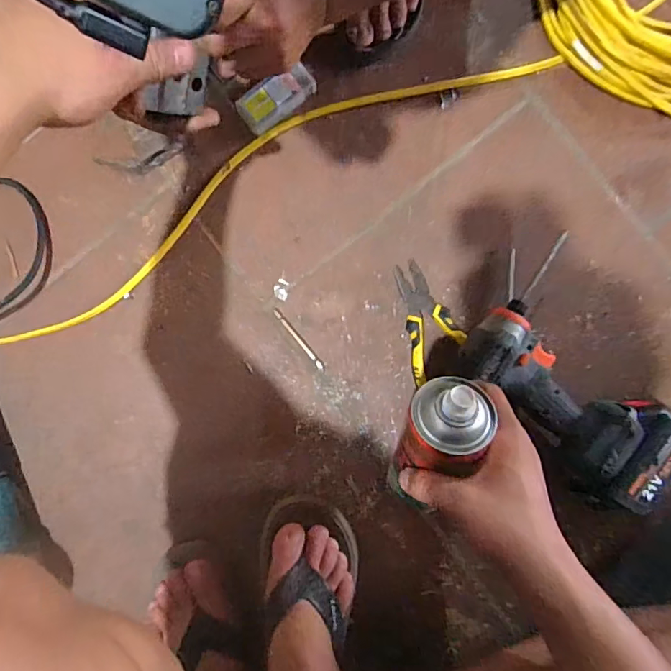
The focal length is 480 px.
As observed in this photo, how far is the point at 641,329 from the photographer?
0.591 metres

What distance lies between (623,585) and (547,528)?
0.959 ft

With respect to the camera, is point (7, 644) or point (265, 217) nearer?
point (7, 644)

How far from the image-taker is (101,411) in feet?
1.963

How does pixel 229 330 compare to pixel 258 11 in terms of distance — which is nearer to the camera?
pixel 258 11

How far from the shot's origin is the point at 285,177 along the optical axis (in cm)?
59.7

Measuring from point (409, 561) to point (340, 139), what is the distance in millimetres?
521

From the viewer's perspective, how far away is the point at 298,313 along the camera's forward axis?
597 millimetres

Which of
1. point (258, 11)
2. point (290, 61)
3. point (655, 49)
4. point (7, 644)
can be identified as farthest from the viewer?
point (655, 49)

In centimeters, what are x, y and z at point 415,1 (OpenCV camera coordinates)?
(8.9, -38.8, 57.3)

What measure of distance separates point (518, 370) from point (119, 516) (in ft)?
1.654

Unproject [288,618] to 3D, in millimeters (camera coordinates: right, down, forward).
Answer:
(-51, 291, 492)

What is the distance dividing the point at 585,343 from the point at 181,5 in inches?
21.77

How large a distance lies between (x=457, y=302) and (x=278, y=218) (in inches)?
9.48

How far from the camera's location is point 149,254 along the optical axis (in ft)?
1.955

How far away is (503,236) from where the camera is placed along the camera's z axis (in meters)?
0.606

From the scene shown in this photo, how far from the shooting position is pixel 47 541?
0.580 metres

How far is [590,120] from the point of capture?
590 millimetres

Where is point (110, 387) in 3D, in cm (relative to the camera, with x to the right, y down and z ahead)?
(-29.0, 6.7, 59.6)

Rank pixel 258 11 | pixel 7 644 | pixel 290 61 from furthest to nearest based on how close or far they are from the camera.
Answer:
pixel 290 61, pixel 258 11, pixel 7 644

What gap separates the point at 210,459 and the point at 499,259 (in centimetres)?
43.3

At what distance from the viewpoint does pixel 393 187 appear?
0.600 m

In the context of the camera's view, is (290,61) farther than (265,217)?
No
